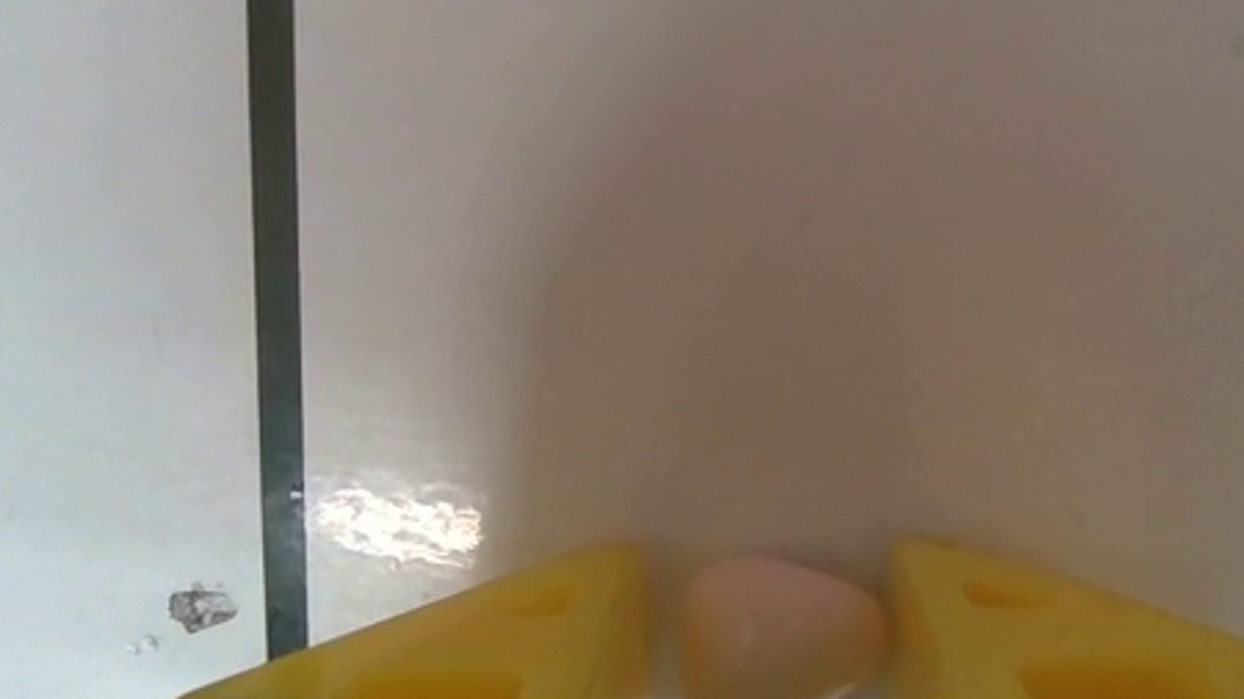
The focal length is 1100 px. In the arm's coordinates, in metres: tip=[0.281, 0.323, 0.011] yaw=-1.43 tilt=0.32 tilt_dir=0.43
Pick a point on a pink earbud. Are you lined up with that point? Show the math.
Pink earbud: at (786, 636)
Spot straight below the gripper: (769, 596)
Error right in the picture ≈ 0.002 m
Error up in the picture ≈ -0.001 m
Picture right, in the arm's axes = (cos(yaw), sin(yaw)) = (cos(-1.43), sin(-1.43)) = (0.140, -0.990)
Picture up, in the arm's axes = (-sin(yaw), cos(yaw)) = (0.990, 0.140)
Move = error right * picture right + error up * picture up = 0.002 * (0.140, -0.990) + (-0.001) * (0.990, 0.140) = (-0.001, -0.002) m
Target = tip + move = (0.281, 0.323) + (-0.001, -0.002) = (0.280, 0.321) m
Length of the move = sqrt((-0.001)^2 + (-0.002)^2) = 0.002 m
Lined up (within 0.02 m)? 0.002 < 0.02, so yes
